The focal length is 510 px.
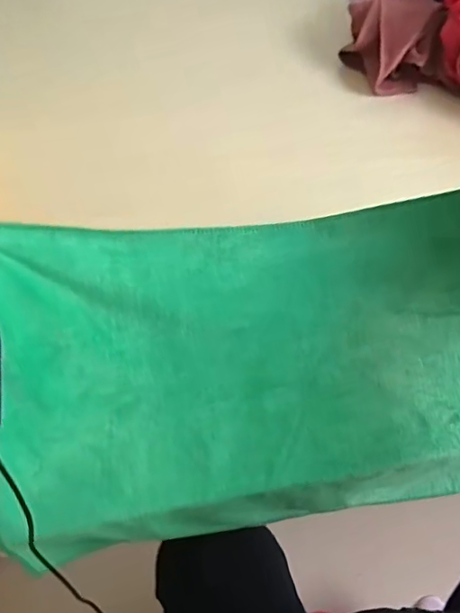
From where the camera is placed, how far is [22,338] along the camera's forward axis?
461 mm

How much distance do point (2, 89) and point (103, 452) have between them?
575 millimetres

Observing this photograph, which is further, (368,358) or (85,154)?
(85,154)

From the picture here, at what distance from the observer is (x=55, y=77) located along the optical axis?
827 millimetres

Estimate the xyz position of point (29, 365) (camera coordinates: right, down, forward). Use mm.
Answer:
(-163, 55, 461)

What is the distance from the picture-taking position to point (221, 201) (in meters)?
0.743

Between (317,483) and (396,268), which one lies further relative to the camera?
(396,268)

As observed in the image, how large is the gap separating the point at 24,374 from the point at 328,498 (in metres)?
0.280

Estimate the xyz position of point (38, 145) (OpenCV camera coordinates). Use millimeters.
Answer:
(-235, -194, 768)

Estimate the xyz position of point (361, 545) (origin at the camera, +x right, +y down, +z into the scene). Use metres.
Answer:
(0.297, 0.545, 1.057)

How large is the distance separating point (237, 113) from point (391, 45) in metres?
0.241

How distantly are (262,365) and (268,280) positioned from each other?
0.089 metres

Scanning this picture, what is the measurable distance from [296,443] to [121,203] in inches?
17.52

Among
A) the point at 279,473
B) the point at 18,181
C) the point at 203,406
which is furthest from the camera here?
the point at 18,181

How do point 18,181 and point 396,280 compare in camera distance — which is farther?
point 18,181

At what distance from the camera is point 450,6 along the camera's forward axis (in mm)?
771

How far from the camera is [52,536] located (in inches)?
16.31

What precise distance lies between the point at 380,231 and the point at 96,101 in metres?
0.467

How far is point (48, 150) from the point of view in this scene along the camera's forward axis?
0.765 m

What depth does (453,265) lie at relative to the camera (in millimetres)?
507

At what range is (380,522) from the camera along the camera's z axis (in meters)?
1.069

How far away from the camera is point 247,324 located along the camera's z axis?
515 mm

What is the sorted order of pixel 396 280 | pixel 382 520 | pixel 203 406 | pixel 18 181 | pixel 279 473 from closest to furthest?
pixel 279 473 < pixel 203 406 < pixel 396 280 < pixel 18 181 < pixel 382 520
